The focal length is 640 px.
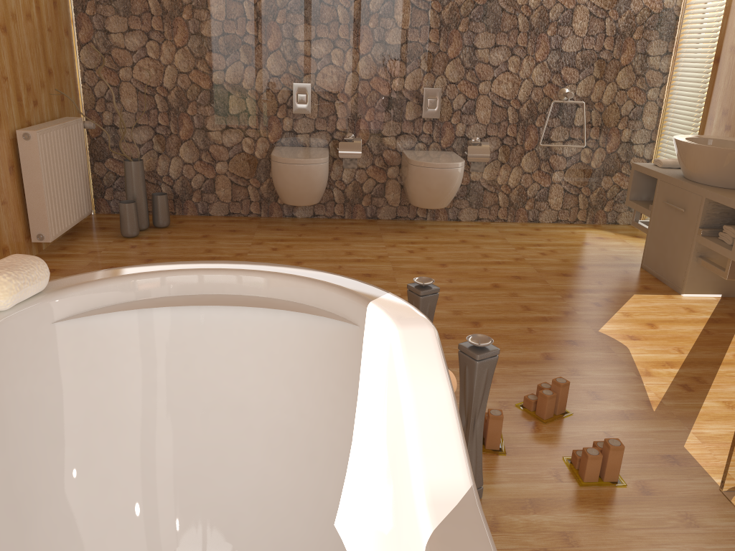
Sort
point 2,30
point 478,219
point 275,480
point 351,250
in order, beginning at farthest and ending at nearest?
point 478,219
point 351,250
point 2,30
point 275,480

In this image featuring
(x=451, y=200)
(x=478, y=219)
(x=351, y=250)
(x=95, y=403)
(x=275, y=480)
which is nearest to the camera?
(x=95, y=403)

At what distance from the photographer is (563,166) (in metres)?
4.56

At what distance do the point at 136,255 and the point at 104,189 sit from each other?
103cm

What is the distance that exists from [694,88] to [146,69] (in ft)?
11.5

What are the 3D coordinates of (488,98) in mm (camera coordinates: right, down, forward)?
(829, -1212, 4361)

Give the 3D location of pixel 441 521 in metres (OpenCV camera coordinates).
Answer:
(0.10, 0.32, 0.82)

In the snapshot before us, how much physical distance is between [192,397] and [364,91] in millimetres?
3255

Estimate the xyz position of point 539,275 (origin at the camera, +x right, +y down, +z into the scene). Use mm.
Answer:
(971, -2, 3594)

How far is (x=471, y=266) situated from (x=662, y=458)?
6.07 ft

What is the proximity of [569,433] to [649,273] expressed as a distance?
76.9 inches

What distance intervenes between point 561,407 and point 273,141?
289 centimetres

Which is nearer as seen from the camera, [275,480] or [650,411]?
[275,480]

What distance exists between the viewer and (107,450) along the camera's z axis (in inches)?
53.3

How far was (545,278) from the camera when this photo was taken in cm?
355

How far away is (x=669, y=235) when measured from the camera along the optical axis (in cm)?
350

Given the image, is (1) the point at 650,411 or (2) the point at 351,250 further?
(2) the point at 351,250

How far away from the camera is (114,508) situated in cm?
136

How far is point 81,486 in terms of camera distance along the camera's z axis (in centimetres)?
131

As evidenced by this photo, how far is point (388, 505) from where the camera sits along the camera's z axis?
1.08m

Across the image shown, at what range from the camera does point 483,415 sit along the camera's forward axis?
5.52 feet

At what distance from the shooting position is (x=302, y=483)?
55.5 inches

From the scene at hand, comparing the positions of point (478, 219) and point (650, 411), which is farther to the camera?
point (478, 219)
